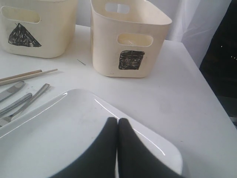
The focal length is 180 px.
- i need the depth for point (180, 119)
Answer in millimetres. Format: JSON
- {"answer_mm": 352}
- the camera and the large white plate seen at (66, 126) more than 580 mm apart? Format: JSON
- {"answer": false}
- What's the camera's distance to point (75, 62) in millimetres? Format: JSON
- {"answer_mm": 462}
